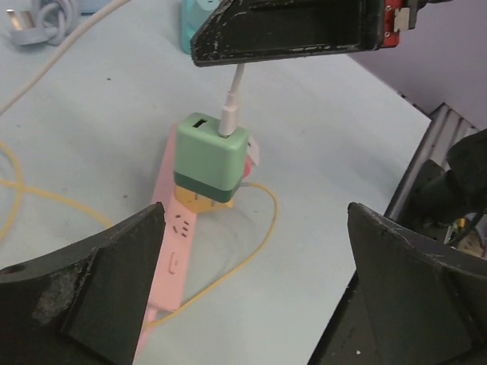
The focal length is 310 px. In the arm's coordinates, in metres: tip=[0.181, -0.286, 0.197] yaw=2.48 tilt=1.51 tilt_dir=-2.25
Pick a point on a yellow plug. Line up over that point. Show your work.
Yellow plug: pixel (198, 204)
Spot straight below the gripper: (189, 299)
Error right in the image: about -0.009 m, ignoring height (the point only appears right of the landing spot because of the viewpoint)
Error up in the image: about 0.077 m
Image right, in the arm's axes = (cos(yaw), sin(yaw)) = (cos(2.48), sin(2.48)) = (-0.789, 0.614)
Image up, in the arm's axes = (-sin(yaw), cos(yaw)) = (-0.614, -0.789)
Move = error right * image right + error up * image up = -0.009 * (-0.789, 0.614) + 0.077 * (-0.614, -0.789) = (-0.040, -0.066) m
New position = tip + move = (0.181, -0.286) + (-0.040, -0.066) = (0.141, -0.352) m
Length of the move = sqrt((-0.040)^2 + (-0.066)^2) = 0.077 m
Lined up before the move (within 0.02 m)? 0.077 >= 0.02, so no
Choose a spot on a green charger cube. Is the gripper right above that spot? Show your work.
Green charger cube: pixel (209, 160)
Spot straight below the gripper: (189, 299)
Error right in the image: about -0.020 m, ignoring height (the point only appears right of the landing spot because of the viewpoint)
Error up in the image: about 0.037 m
Image right, in the arm's axes = (cos(yaw), sin(yaw)) = (cos(2.48), sin(2.48)) = (-0.789, 0.614)
Image up, in the arm's axes = (-sin(yaw), cos(yaw)) = (-0.614, -0.789)
Move = error right * image right + error up * image up = -0.020 * (-0.789, 0.614) + 0.037 * (-0.614, -0.789) = (-0.007, -0.041) m
New position = tip + move = (0.181, -0.286) + (-0.007, -0.041) = (0.174, -0.327) m
Length of the move = sqrt((-0.007)^2 + (-0.041)^2) = 0.042 m
Lined up (within 0.02 m)? 0.042 >= 0.02, so no
